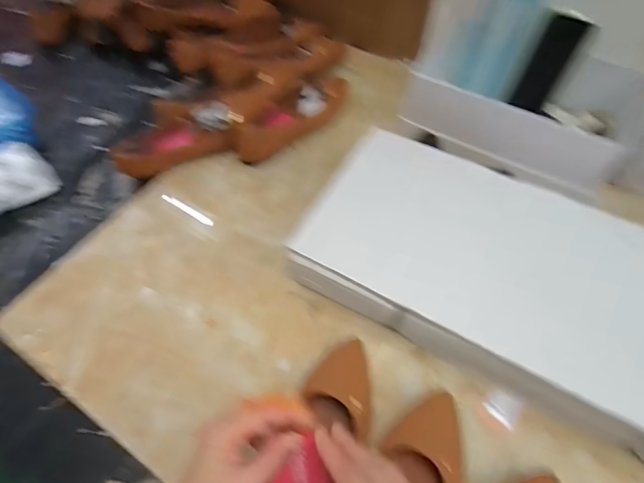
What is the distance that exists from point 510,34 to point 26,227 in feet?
2.631

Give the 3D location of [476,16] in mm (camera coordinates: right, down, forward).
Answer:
(243, -356, 637)

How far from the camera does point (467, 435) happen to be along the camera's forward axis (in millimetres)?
443

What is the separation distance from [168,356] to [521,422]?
40.6cm

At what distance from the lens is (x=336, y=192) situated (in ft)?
1.886

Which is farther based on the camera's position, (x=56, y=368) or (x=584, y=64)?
(x=584, y=64)

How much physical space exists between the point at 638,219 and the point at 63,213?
84.7 cm

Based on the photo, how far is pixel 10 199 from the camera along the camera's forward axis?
0.566 metres

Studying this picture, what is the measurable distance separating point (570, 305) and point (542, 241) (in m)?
0.083

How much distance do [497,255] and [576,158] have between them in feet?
0.624

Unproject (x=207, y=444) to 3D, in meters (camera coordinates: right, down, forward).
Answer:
(-0.100, 0.176, 0.338)

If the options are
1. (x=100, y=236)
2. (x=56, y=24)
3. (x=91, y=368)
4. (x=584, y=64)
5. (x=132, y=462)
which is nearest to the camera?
(x=132, y=462)

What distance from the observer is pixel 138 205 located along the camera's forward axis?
57.2cm

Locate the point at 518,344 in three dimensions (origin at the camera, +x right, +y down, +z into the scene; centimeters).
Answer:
(24.7, 12.9, 51.1)

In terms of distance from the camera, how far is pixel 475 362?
1.518ft

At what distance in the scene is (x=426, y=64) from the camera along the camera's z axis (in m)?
0.718

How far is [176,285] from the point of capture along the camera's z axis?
517mm

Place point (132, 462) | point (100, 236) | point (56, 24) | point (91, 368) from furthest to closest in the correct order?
point (56, 24) > point (100, 236) > point (91, 368) > point (132, 462)

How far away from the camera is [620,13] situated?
0.591m

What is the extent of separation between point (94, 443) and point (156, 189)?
1.140ft

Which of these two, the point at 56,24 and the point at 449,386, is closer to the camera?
the point at 449,386

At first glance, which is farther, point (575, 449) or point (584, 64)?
point (584, 64)

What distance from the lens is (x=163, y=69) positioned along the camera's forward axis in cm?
83.0
